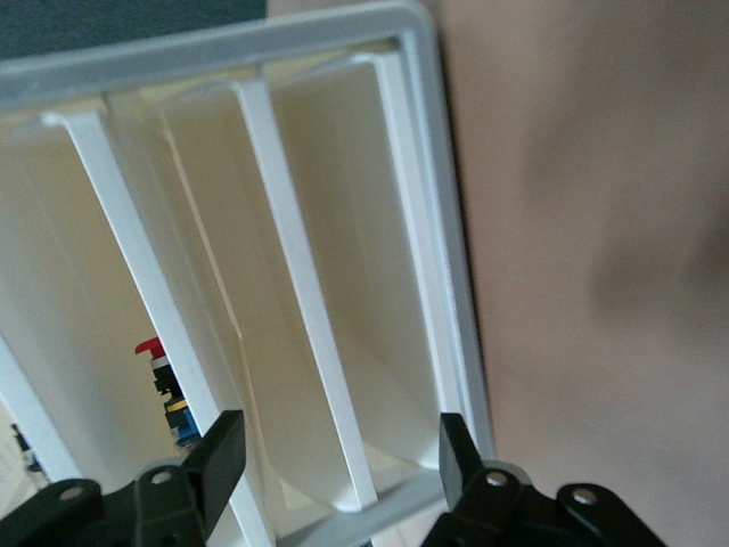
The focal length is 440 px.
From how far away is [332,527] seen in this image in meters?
0.27

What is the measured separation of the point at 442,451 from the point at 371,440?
0.633 feet

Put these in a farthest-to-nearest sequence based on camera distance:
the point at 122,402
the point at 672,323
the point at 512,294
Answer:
the point at 122,402, the point at 512,294, the point at 672,323

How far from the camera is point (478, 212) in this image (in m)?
0.22

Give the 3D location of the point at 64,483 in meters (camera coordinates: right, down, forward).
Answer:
(-0.072, 0.049, 0.103)

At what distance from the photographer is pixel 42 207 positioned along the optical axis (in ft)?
0.81

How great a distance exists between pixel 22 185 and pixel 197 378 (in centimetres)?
14.7

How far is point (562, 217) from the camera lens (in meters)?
0.17

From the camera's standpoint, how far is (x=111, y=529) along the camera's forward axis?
10.2 cm

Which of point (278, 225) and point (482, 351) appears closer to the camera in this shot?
point (278, 225)

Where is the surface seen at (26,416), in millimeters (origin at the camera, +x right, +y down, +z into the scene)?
(-146, 59, 187)

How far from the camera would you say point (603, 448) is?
0.18m

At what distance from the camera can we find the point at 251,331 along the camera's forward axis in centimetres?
59.7

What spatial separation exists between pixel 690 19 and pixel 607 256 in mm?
72

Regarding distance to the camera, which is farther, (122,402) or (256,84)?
(122,402)

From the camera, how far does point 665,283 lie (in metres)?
0.13

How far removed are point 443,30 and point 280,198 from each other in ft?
0.36

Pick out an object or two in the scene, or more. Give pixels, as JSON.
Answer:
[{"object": "red cap", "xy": [155, 348]}]
